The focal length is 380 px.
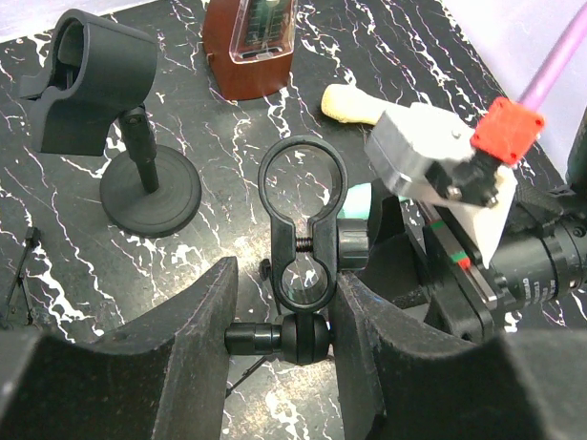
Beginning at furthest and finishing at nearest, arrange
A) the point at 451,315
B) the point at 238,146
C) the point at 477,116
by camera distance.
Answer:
the point at 477,116, the point at 238,146, the point at 451,315

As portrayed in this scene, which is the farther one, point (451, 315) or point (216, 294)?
point (451, 315)

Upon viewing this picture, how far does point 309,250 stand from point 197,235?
1.071 ft

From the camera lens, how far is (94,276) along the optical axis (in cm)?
39.0

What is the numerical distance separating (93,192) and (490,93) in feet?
1.999

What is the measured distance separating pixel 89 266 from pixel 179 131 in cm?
18.8

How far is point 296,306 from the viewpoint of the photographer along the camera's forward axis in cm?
11.7

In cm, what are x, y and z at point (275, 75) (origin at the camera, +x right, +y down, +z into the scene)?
(-2.3, -18.2, 47.3)

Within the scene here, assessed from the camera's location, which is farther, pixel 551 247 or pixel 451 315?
pixel 551 247

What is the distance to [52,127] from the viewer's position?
0.721ft

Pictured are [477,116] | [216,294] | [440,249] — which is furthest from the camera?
[477,116]

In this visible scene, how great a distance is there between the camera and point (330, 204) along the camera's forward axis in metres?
0.124

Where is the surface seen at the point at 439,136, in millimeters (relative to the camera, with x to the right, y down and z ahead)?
(57, -33, 148)

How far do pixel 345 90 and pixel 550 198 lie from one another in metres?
0.327

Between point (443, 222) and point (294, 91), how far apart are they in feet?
1.232

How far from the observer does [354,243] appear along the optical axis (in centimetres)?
12.1

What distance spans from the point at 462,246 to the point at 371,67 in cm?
45.2

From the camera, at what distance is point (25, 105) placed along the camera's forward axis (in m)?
0.413

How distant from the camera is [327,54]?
546mm

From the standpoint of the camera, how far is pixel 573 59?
54.8 cm

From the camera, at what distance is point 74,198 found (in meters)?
0.404

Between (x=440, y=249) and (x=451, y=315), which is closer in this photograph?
(x=451, y=315)

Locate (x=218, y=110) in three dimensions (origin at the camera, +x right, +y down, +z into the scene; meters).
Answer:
(-0.096, -0.140, 0.476)
